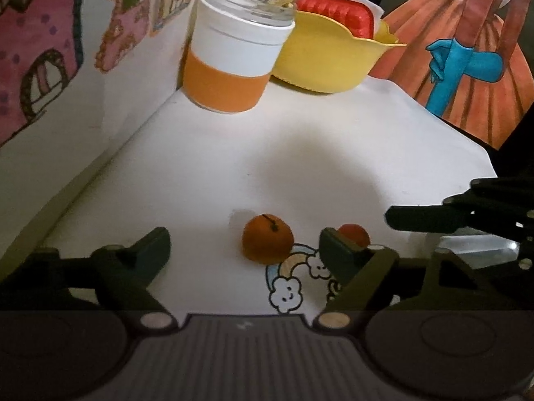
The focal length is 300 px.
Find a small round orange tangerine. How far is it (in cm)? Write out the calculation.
Pixel: (267, 239)
Opposite edges: (243, 229), (290, 251)
Size in pixels = √((290 - 243)² + (251 - 229)²) = 52 px
Actual size ≈ 3.0 cm
Depth = focal length × actual size / size in pixels = 300 × 3.0 / 52 = 17.3 cm
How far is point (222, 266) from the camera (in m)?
0.164
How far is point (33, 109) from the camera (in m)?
0.092
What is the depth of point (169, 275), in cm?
15.0
